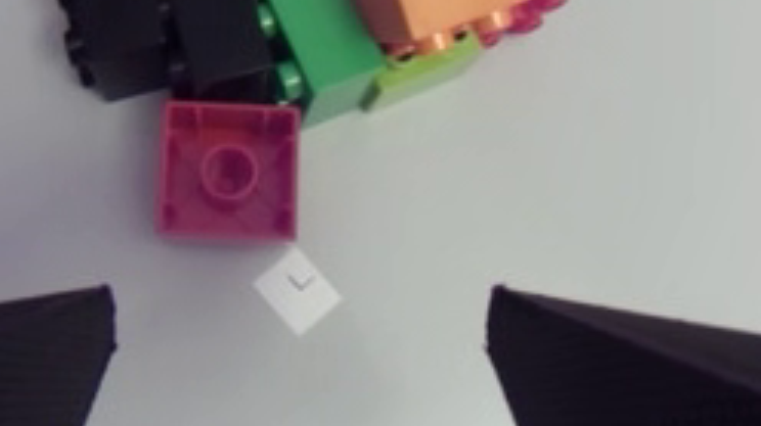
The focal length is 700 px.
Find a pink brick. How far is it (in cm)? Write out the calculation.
Location: (231, 176)
Edge pixels: (161, 169), (296, 174)
Size in pixels = sqrt((296 - 161)^2 + (174 - 169)^2) = 135 px
True size ≈ 3.2 cm
Distance = focal length * true size / size in pixels = 700 * 3.2 / 135 = 16.6 cm
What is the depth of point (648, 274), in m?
0.190
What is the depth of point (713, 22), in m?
0.219
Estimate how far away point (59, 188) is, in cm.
17.4
